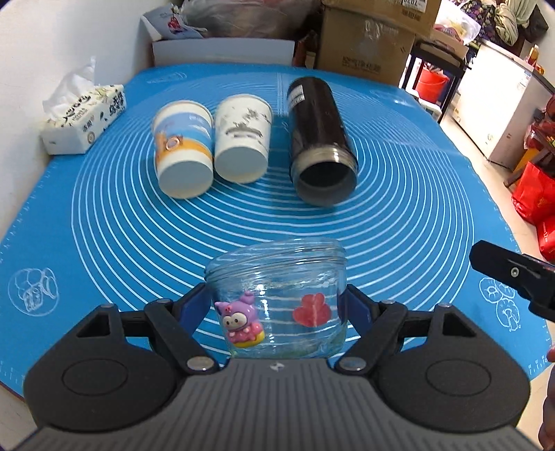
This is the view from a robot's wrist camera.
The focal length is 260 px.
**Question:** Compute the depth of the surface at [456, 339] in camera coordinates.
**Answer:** Roughly 0.060 metres.

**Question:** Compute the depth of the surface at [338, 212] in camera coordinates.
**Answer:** Roughly 0.244 metres.

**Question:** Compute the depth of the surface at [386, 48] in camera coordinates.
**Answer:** Roughly 0.500 metres.

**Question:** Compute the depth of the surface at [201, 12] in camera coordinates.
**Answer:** Roughly 0.451 metres.

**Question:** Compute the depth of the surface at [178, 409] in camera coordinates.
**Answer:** Roughly 0.042 metres.

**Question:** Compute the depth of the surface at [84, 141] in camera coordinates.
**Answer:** Roughly 0.257 metres.

